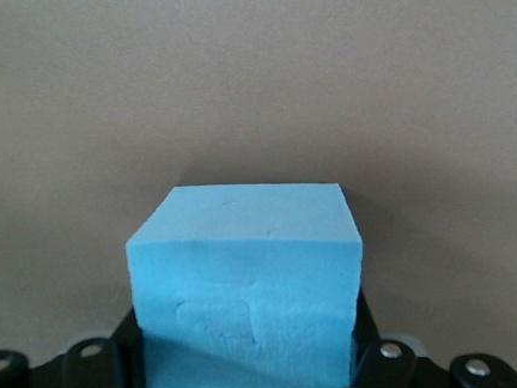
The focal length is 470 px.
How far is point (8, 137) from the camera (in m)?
0.168
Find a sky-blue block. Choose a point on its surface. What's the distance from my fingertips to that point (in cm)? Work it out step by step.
Where the fingertips would meet: at (254, 305), depth ≈ 16.4 cm
Sky-blue block: at (244, 271), depth ≈ 12.1 cm
Forward = object depth - fingertip depth = 12.1 - 16.4 = -4.3 cm
Right of the fingertips ≈ 0.0 cm
Down from the fingertips ≈ -2.5 cm
Distance = sqrt(forward^2 + right^2 + down^2) = sqrt((-4.3)^2 + 0.0^2 + (-2.5)^2) = 5.0 cm
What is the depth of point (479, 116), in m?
0.168
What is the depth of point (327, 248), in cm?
12.0
